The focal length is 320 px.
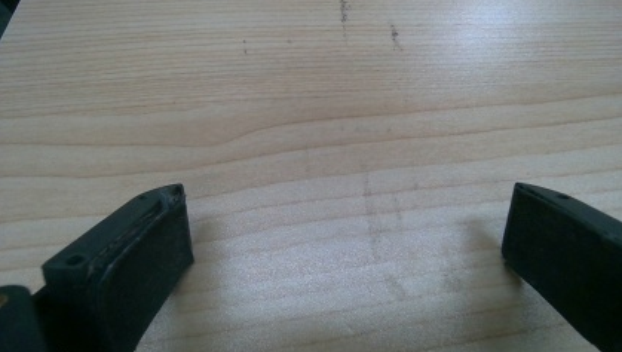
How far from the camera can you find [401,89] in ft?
0.48

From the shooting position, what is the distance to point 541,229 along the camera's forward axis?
0.249 feet

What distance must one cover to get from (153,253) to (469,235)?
0.338ft

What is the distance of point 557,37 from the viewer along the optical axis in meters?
0.16

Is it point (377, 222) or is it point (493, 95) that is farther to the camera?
point (493, 95)

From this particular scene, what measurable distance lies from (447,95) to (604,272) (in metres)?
0.10

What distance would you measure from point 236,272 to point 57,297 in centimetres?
6.0

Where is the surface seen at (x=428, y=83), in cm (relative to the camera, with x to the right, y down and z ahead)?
(5.4, -4.3, 14.8)

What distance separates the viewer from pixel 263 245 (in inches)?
4.54

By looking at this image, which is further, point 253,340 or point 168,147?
point 168,147

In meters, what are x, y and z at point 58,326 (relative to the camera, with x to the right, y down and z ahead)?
(-0.044, 0.026, 0.056)

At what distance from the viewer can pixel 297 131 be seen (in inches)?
5.41

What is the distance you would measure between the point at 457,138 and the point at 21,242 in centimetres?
17.3

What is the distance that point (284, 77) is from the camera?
0.15 metres

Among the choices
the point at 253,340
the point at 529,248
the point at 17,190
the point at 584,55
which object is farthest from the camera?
the point at 584,55

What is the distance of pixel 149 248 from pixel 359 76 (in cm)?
11.7

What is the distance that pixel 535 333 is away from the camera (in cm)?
10.1

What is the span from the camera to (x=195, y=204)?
0.12m

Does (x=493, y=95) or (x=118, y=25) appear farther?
(x=118, y=25)

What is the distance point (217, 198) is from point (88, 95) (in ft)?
0.28

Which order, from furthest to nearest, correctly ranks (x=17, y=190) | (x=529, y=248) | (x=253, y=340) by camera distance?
(x=17, y=190) > (x=253, y=340) > (x=529, y=248)

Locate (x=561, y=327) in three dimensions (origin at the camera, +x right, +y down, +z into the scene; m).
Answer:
(0.072, 0.044, 0.092)

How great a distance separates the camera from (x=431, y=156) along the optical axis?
0.13 meters
